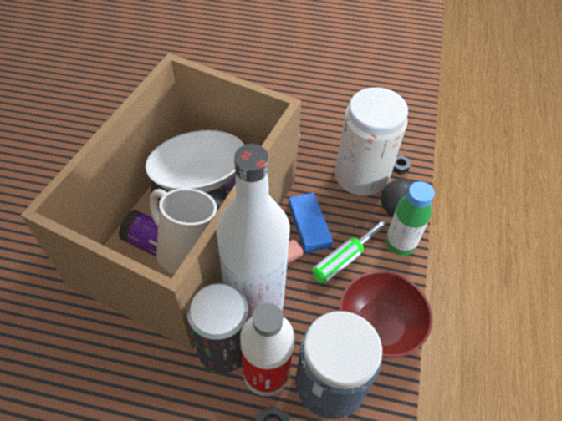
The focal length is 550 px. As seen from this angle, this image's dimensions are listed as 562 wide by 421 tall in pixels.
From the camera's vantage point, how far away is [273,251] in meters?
0.552

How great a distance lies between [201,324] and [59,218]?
0.724 feet

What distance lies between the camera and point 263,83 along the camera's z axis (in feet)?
3.139

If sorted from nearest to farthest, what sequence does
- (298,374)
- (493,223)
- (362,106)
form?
1. (298,374)
2. (362,106)
3. (493,223)

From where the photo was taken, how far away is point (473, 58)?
2.099 m

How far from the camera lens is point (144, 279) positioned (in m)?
0.559

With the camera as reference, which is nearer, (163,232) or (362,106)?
(163,232)

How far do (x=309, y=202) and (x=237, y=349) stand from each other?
0.852ft

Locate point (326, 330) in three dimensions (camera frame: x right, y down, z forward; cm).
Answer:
(4.7, 12.4, 57.0)

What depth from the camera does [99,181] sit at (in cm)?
68.8

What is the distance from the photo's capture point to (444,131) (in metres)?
1.885

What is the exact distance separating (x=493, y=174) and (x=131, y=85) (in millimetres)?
1265

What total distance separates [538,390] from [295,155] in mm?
1025

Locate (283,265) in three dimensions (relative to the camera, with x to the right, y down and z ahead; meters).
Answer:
(0.002, 0.060, 0.598)

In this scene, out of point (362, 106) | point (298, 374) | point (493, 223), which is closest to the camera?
point (298, 374)

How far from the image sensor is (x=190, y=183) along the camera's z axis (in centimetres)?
73.5

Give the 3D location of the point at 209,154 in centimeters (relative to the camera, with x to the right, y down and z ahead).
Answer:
(-10.2, -7.9, 77.7)

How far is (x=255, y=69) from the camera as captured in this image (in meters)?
0.977

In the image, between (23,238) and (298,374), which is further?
(23,238)

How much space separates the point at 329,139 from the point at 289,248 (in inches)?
8.90

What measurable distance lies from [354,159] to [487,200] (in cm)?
110.2

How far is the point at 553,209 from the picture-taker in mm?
1717
